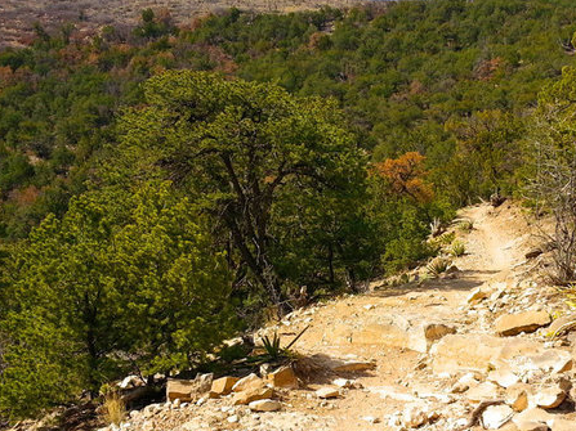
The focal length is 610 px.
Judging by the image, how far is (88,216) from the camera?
30.7 ft

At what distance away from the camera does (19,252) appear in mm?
8268

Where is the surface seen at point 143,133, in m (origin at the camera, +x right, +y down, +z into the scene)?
(-2.95, -1.69, 12.98)

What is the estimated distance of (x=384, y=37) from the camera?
67.1 m

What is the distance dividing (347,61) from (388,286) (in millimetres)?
52002

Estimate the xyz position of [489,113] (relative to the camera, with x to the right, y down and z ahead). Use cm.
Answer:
(1061, -535, 3171)

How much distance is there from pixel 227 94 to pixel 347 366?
23.5ft

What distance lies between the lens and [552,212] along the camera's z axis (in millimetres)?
8700

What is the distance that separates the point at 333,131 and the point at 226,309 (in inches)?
243

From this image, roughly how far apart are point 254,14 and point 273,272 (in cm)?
7294

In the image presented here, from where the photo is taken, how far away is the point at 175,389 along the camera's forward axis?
6.97m

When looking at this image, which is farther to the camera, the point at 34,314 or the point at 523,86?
the point at 523,86

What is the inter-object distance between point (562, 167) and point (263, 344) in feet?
16.6

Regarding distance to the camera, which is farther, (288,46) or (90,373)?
(288,46)

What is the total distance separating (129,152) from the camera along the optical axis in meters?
13.1

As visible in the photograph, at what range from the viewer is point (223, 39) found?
233 ft

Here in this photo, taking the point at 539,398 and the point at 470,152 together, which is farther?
the point at 470,152

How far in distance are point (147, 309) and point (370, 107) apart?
149 feet

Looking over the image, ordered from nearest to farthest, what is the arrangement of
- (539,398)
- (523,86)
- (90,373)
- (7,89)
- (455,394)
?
(539,398)
(455,394)
(90,373)
(523,86)
(7,89)

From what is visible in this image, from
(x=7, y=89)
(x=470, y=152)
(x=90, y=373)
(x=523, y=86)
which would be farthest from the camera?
(x=7, y=89)

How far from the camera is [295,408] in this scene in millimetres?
6488

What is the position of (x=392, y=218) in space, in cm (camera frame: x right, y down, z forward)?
(309, 8, 1780)

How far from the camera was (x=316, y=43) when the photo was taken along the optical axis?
67.5 m
